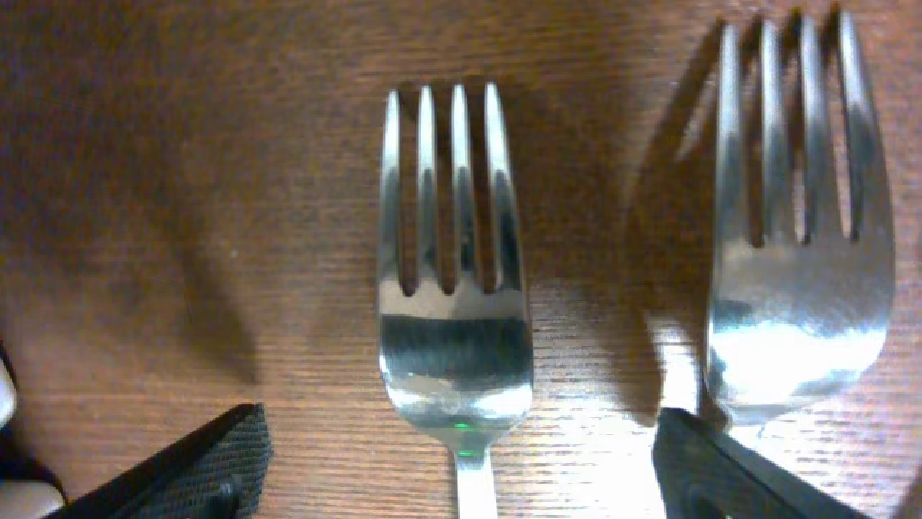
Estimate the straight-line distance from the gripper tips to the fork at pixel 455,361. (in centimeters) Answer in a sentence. The separation between the fingertips and the fork at pixel 455,361 measures 2.3 cm.
